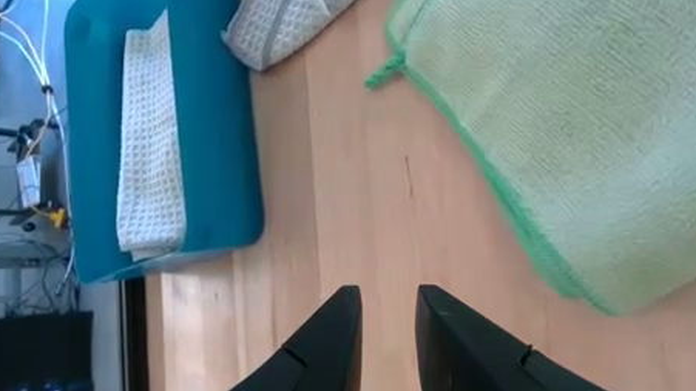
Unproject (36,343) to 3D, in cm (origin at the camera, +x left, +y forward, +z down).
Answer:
(163.9, 252.7, 77.7)

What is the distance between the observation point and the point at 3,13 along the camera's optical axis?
3.883m

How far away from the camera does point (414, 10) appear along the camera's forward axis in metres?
0.284

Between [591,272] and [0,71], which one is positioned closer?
[591,272]

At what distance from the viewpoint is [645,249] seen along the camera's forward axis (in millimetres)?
197

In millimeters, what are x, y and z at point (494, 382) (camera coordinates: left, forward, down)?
(-19, 65, 25)

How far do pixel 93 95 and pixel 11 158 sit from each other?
345.6 centimetres

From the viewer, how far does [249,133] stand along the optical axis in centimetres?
36.9

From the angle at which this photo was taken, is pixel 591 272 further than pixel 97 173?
No

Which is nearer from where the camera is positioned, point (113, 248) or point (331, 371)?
point (331, 371)

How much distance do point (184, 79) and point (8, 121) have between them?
4130 mm

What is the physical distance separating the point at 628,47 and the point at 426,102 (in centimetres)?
9.8

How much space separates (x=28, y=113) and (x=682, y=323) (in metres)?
3.952

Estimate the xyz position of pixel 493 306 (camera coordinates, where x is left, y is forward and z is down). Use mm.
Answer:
(-69, 236, 53)

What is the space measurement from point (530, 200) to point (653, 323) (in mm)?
71

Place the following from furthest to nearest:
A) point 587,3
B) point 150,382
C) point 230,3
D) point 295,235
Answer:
1. point 150,382
2. point 230,3
3. point 295,235
4. point 587,3

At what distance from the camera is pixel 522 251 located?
230mm

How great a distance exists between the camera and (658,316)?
0.627 ft

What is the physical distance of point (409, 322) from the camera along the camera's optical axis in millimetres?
267

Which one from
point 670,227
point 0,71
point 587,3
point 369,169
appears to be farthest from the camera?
point 0,71

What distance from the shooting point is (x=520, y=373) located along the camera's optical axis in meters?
0.068

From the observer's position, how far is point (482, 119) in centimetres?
25.0

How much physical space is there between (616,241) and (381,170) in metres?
0.130
